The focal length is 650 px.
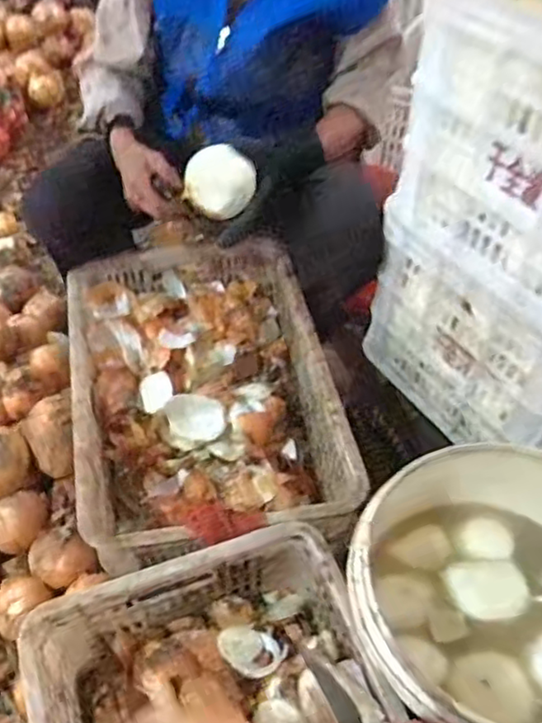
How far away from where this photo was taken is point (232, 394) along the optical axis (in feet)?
3.306

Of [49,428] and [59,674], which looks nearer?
[59,674]

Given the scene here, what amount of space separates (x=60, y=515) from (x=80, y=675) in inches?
8.58

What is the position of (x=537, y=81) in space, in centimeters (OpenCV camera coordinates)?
(23.7, -24.9, 63.5)

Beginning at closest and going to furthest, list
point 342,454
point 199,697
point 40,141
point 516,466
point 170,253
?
point 199,697 → point 516,466 → point 342,454 → point 170,253 → point 40,141

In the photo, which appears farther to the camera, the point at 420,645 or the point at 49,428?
the point at 49,428

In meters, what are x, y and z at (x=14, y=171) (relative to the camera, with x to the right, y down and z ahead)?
(-0.684, -0.498, 1.702)

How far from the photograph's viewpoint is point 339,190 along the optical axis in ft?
3.772

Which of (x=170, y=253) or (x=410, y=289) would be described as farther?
(x=170, y=253)

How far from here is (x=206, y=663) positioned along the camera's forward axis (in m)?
0.760

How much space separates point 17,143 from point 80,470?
4.144 ft

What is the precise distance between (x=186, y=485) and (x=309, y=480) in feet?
0.696

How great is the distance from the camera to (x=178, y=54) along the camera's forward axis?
40.74 inches

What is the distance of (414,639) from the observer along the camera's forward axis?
2.359 ft

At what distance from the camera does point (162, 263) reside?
3.682 ft

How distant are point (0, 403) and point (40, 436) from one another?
0.512ft

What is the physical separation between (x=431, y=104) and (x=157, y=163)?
0.383 meters

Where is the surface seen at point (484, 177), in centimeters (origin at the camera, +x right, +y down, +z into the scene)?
(22.5, -19.4, 74.0)

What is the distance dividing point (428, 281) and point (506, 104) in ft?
0.871

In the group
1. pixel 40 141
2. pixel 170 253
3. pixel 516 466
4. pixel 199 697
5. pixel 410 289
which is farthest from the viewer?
pixel 40 141

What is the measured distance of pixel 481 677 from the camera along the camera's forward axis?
2.262 ft

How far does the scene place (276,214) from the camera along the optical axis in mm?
1127

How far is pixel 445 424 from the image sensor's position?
102.6cm
